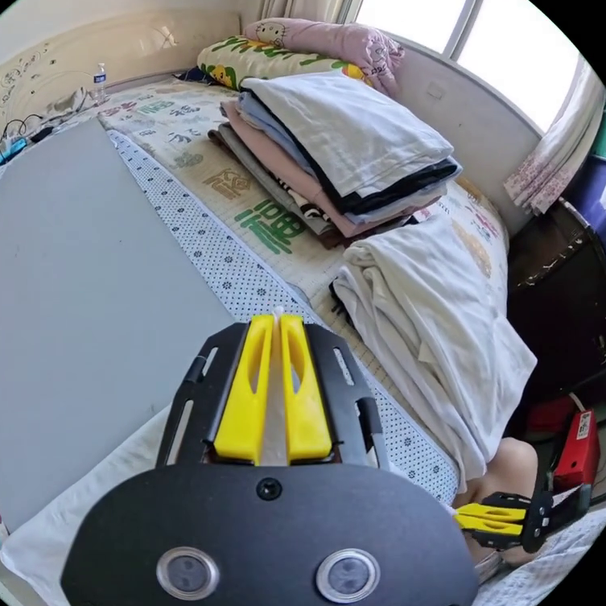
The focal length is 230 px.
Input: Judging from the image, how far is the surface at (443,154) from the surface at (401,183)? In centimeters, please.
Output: ~13.9 cm
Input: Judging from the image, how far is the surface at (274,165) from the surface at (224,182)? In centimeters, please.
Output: ~9.9 cm
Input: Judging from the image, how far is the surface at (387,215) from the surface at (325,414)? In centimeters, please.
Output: ~35.5 cm
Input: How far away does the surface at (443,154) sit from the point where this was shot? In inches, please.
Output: ~12.9 in
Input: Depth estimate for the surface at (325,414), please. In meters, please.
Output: ~0.070 m
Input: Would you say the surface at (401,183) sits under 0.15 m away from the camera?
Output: no
